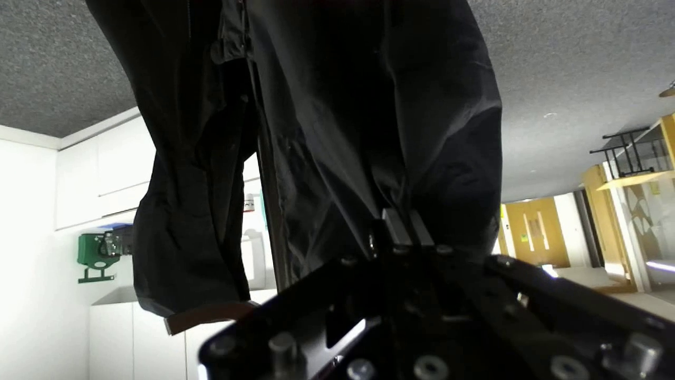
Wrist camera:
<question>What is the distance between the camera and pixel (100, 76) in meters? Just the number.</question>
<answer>2.53</answer>
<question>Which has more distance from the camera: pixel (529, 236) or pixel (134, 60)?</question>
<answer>pixel (529, 236)</answer>
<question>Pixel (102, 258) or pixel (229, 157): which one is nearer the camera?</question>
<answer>pixel (229, 157)</answer>
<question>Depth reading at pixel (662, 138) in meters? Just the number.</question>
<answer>5.83</answer>
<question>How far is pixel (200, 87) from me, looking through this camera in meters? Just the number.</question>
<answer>0.46</answer>
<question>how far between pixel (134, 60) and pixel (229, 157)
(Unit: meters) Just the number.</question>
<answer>0.18</answer>
